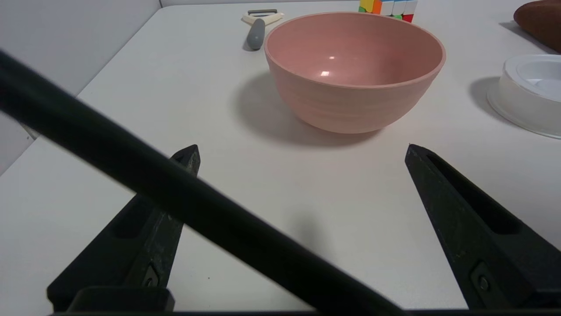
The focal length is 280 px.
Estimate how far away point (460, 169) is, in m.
0.23
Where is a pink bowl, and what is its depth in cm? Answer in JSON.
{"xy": [354, 72], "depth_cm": 31.0}
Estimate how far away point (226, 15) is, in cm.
51.3
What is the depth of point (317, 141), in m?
0.26
